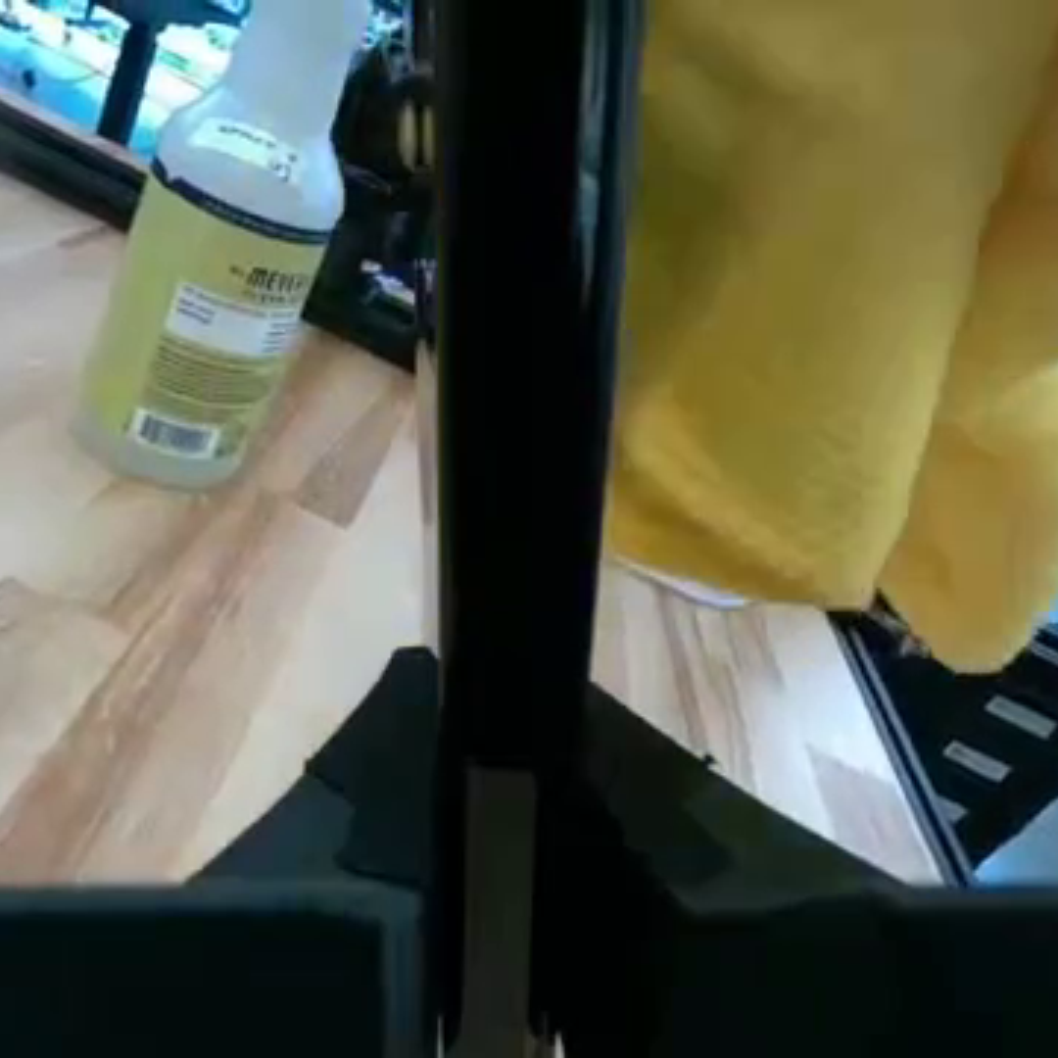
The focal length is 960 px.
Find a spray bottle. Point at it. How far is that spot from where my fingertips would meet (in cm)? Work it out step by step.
Where the fingertips would meet: pixel (486, 705), depth ≈ 11.0 cm
Spray bottle: pixel (245, 189), depth ≈ 31.2 cm
Forward = object depth - fingertip depth = 31.2 - 11.0 = 20.2 cm
Right of the fingertips ≈ -6.0 cm
Down from the fingertips ≈ -13.4 cm
Straight-line distance = sqrt(forward^2 + right^2 + down^2) = sqrt(20.2^2 + (-6.0)^2 + (-13.4)^2) = 25.0 cm
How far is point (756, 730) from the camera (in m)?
0.432
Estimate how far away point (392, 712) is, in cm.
8.7
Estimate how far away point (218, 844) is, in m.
0.256
